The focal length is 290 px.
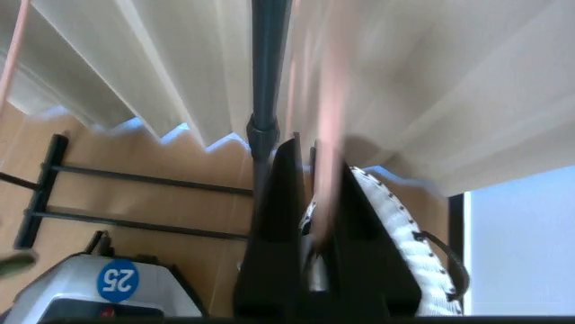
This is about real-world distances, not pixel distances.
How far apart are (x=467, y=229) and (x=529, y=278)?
9.03 inches

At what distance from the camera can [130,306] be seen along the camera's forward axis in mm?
684

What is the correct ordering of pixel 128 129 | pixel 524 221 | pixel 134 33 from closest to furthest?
1. pixel 134 33
2. pixel 524 221
3. pixel 128 129

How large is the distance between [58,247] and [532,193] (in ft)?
4.521

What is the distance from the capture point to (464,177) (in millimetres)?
976

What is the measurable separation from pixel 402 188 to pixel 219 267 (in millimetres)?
727

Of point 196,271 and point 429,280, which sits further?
point 196,271

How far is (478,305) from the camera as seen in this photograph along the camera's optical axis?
0.882m

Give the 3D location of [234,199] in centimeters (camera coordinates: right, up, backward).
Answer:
(-18.1, -12.5, -100.7)

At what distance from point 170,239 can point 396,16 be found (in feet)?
2.907

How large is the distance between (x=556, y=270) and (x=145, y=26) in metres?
1.023

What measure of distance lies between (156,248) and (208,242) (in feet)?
0.547

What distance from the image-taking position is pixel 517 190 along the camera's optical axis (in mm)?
792

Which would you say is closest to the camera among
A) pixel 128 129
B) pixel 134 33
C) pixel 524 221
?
pixel 134 33

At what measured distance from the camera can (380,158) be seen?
1.043 m

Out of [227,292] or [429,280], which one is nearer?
[429,280]

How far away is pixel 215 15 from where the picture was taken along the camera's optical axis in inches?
18.48

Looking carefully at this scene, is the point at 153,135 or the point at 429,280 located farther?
the point at 153,135

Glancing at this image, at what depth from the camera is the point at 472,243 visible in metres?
0.934

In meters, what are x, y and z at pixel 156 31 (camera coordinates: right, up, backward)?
(-0.241, 0.244, -0.538)

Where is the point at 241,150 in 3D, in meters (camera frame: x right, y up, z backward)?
(-0.163, 0.043, -1.048)

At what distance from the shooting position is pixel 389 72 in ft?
1.949

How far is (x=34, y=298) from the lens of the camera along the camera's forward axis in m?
0.658
